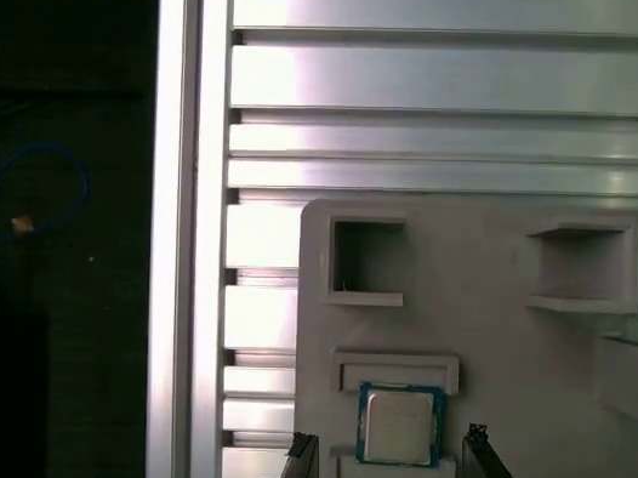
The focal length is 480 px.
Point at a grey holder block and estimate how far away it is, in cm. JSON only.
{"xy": [588, 254], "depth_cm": 22.2}
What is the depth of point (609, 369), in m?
0.218
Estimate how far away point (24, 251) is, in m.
1.109
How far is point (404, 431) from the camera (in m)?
0.214
